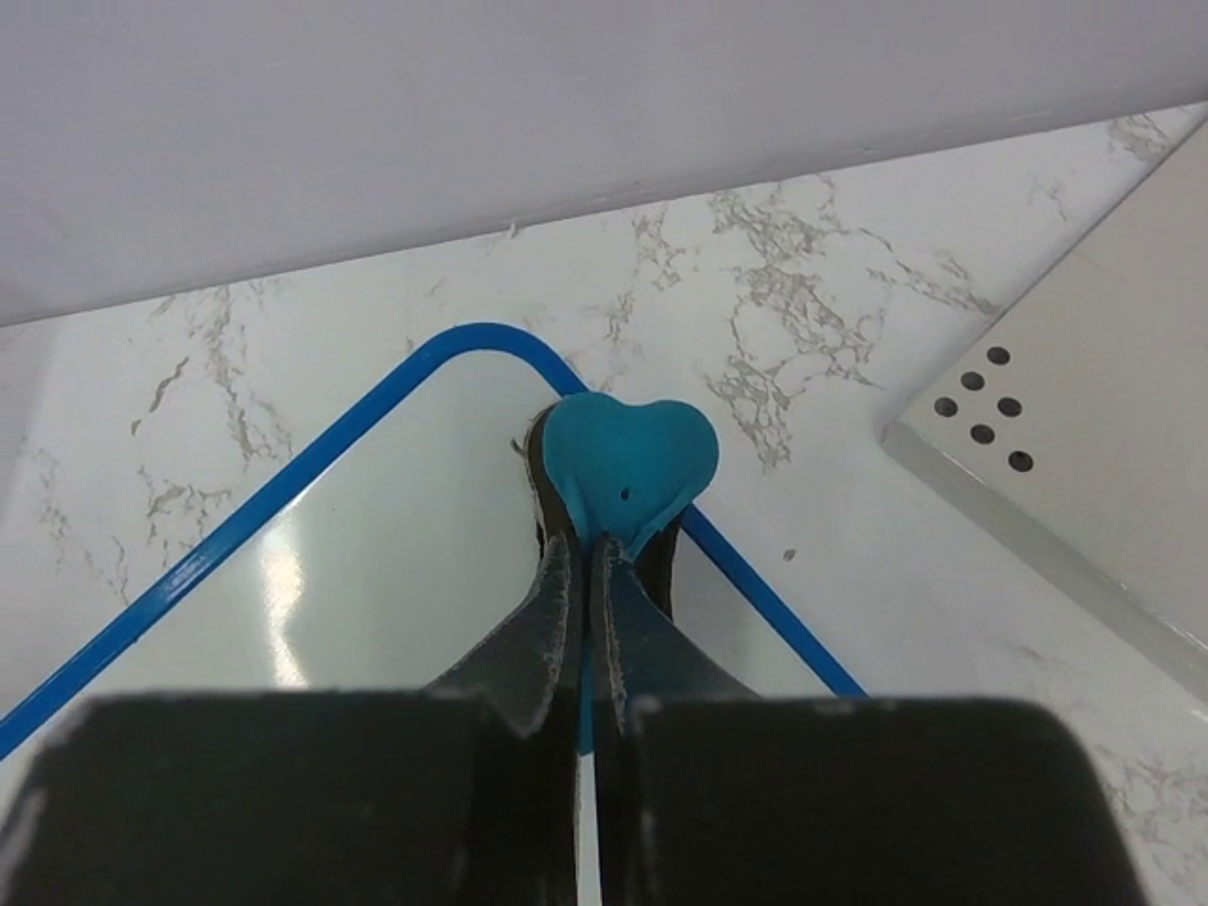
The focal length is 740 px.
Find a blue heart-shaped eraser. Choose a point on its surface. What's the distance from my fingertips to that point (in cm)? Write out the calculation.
Where the fingertips would meet: at (591, 558), depth ≈ 14.9 cm
Blue heart-shaped eraser: at (627, 467), depth ≈ 14.6 cm
Forward = object depth − fingertip depth = 14.6 − 14.9 = -0.3 cm
Right of the fingertips ≈ 0.7 cm
Down from the fingertips ≈ -1.8 cm
Total distance = √(forward² + right² + down²) = √((-0.3)² + 0.7² + (-1.8)²) = 2.0 cm
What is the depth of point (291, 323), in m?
0.357
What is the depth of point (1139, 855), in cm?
21.6
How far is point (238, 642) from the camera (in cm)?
28.5
